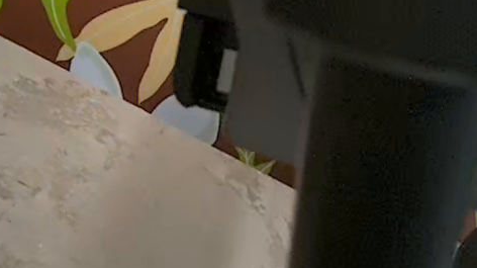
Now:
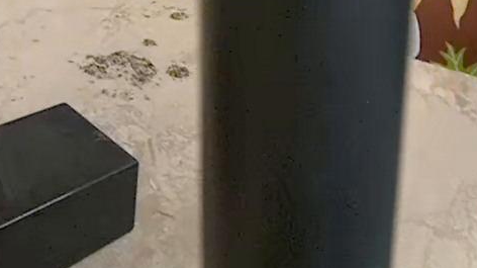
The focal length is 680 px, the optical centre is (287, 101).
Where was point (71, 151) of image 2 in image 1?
out of view
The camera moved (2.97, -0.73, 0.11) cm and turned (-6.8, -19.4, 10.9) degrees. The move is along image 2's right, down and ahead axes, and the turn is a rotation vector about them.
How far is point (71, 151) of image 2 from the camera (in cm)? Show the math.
Match in image 1: out of view, so can't triangulate
Estimated depth: about 35.9 cm
